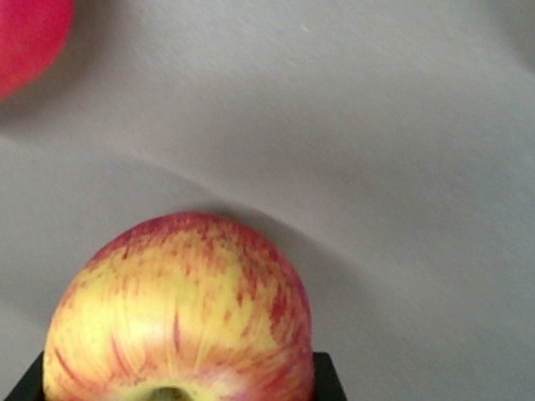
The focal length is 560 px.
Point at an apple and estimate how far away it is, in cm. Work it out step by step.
Position in the image: (177, 375)
Edges: (43, 367), (312, 367)
Apparent span = 312 − 43 = 269 px
Actual span ≈ 6.1 cm
Depth = focal length × actual span ÷ apparent span = 560 × 6.1 ÷ 269 = 12.7 cm
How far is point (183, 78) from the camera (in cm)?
17.7
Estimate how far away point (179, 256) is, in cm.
12.6
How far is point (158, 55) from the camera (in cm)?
17.6
